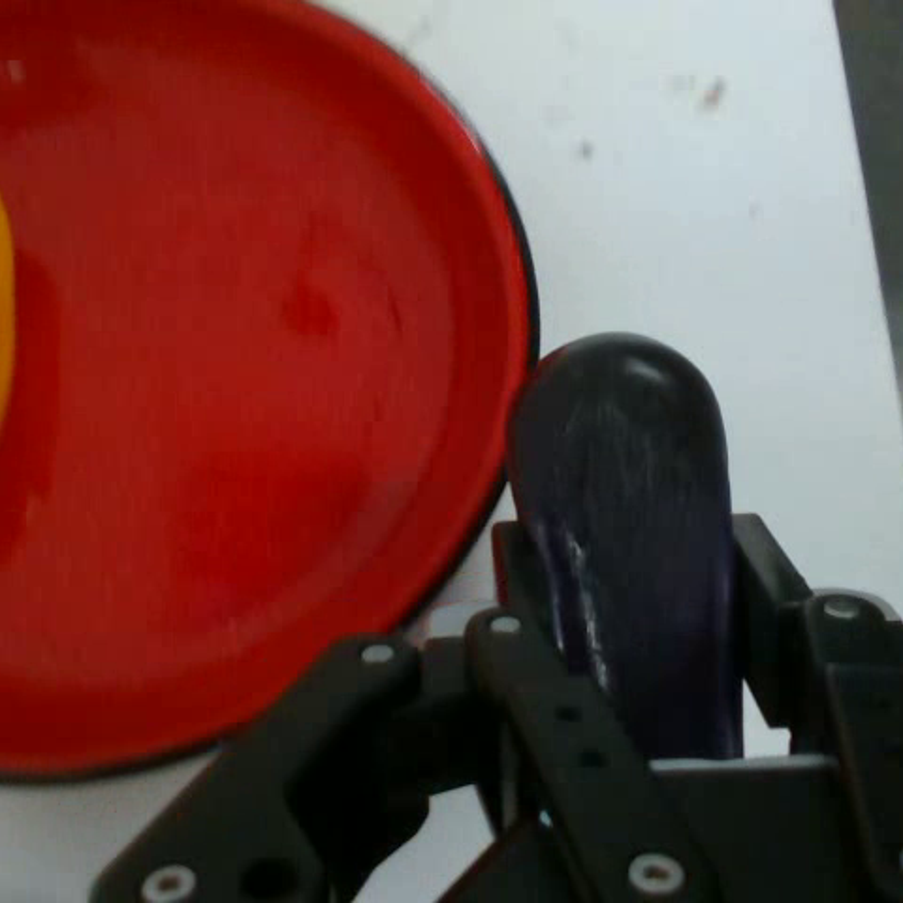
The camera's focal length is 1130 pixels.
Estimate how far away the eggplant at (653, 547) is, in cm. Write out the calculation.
Physical size ~ 3.2 cm
Opposite edges: (538, 559), (734, 539)
Apparent size = sqrt((734 - 538)**2 + (559 - 539)**2) = 197 px
Depth = focal length * physical size / apparent size = 1130 * 3.2 / 197 = 18.4 cm
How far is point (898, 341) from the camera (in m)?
0.98
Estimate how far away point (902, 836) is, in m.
0.10
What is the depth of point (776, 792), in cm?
11.4
